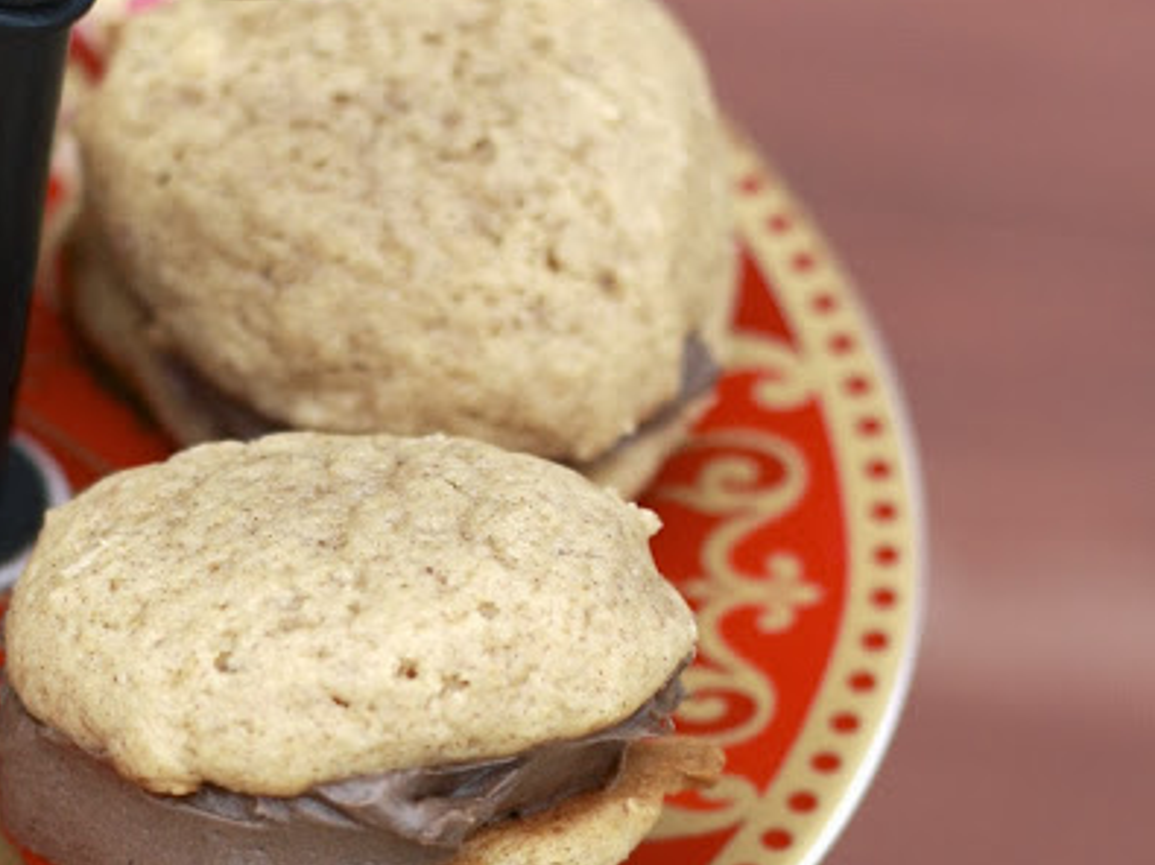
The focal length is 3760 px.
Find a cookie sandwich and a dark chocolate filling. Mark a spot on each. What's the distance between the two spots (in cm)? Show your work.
Cookie sandwich: at (343, 702), depth ≈ 33.7 cm
Dark chocolate filling: at (290, 828), depth ≈ 34.2 cm
Difference in the image plane ≈ 1.2 cm
Depth difference = 34.2 − 33.7 = 0.5 cm
Straight-line distance = √(difference in the image plane² + depth difference²) = √(1.2² + 0.5²) = 1.3 cm
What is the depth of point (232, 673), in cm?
33.9
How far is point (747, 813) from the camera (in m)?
0.378
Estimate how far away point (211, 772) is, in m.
0.340
